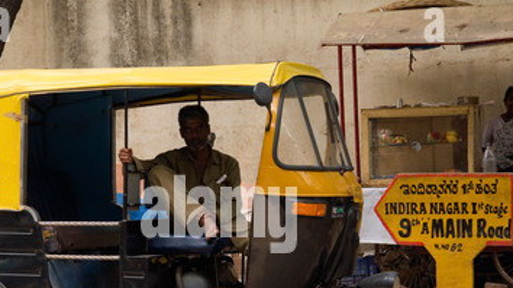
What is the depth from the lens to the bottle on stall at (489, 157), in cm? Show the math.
Opposite edges: (489, 146), (489, 172)
Physical size across the line of sight ~ 26.7 cm
Size in pixels = 172 - 146 = 26 px
Focal length ~ 1200 px
Depth = focal length * physical size / size in pixels = 1200 * 26.7 / 26 = 1232.3 cm
